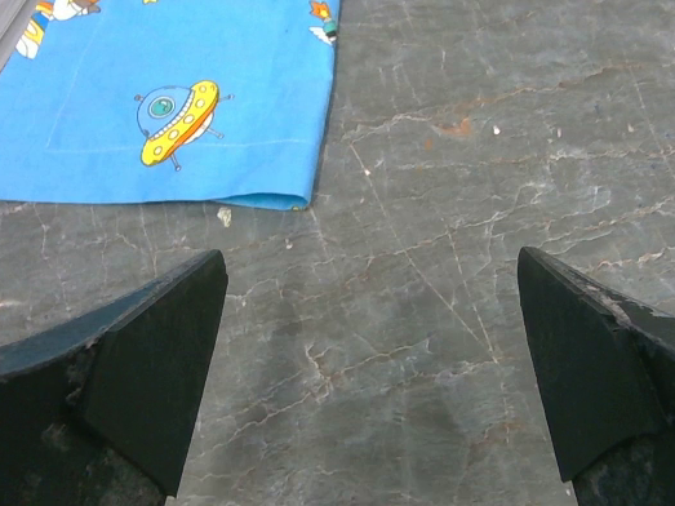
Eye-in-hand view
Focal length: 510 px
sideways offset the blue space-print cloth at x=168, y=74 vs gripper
Roughly 11.0 cm to the left for the blue space-print cloth at x=168, y=74.

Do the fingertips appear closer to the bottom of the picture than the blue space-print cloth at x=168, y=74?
Yep.

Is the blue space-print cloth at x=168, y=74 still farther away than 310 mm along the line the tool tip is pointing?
Nope

